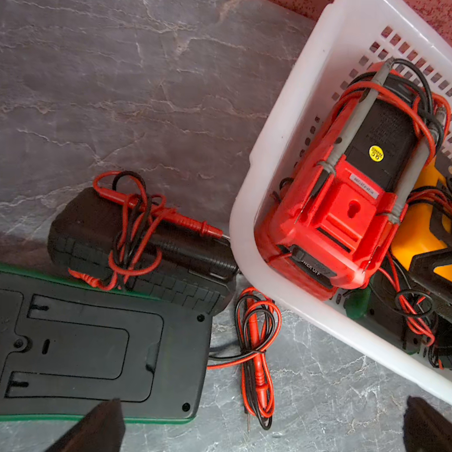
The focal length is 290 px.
Operator: How close are the fingertips to the red multimeter at <343, 207>, distance-wise?
A: 61.3 cm
B: 29.2 cm
C: 6.6 cm
D: 13.9 cm
Robot: D
